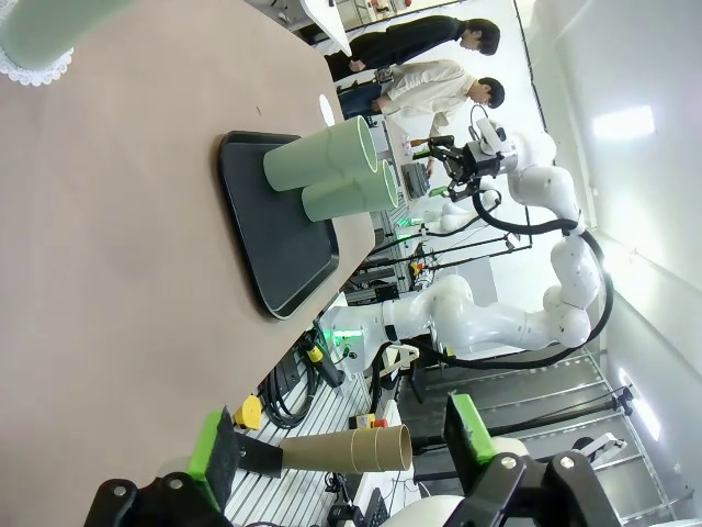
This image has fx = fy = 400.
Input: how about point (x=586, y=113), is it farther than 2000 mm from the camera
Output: Yes
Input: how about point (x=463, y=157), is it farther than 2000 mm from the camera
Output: No
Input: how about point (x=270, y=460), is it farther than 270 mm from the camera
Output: Yes
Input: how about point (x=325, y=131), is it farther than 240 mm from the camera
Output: Yes
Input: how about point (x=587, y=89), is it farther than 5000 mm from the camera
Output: No
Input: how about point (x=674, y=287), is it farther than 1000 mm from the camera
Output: Yes
